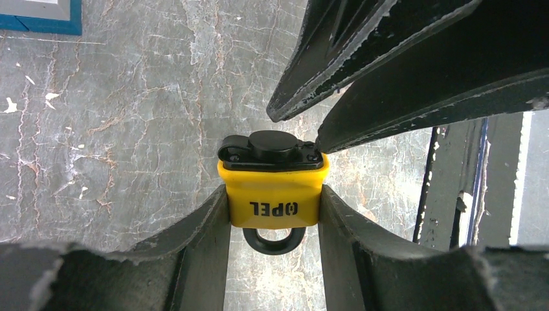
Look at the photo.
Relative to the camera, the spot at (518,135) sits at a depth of 12.7 inches.
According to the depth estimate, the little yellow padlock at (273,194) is 4.9 inches from the camera.
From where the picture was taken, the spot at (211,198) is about 4.9 inches away.
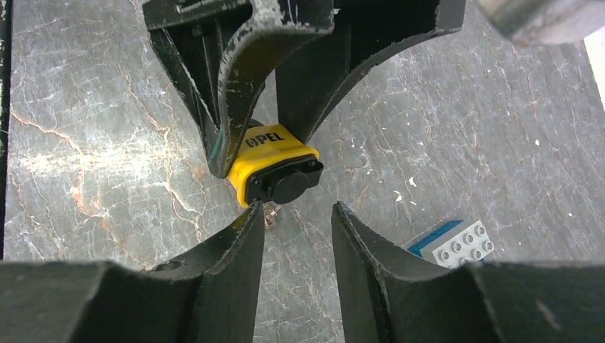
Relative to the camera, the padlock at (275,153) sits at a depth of 6.4 inches.
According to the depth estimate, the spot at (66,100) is 9.7 inches from the camera.
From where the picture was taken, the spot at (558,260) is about 14.4 inches away.
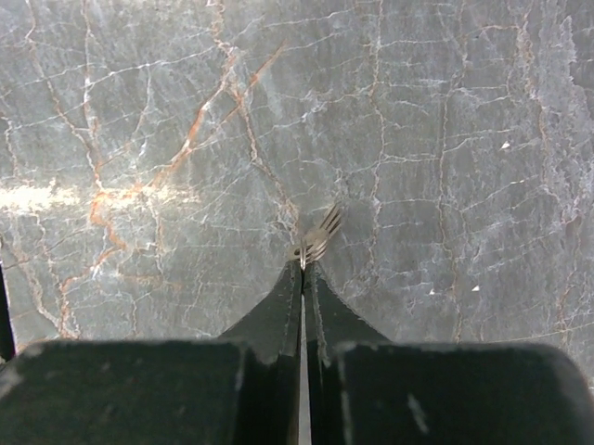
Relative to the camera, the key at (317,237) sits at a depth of 7.2 inches.
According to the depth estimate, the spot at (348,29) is 6.5 inches from the camera.
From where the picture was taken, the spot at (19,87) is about 6.1 inches away.
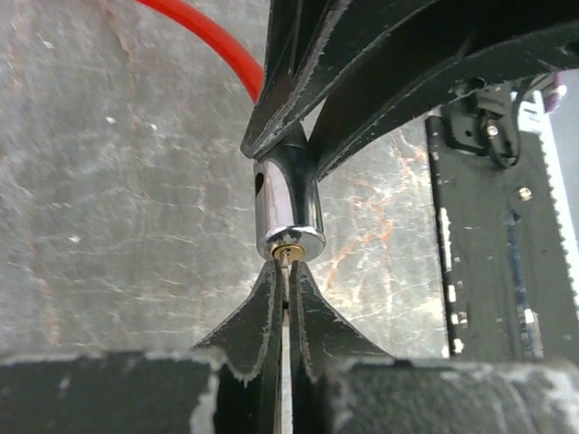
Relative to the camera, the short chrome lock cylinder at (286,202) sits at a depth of 6.0 inches.
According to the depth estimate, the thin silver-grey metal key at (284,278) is 5.2 inches from the camera.
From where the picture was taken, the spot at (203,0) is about 11.8 inches away.
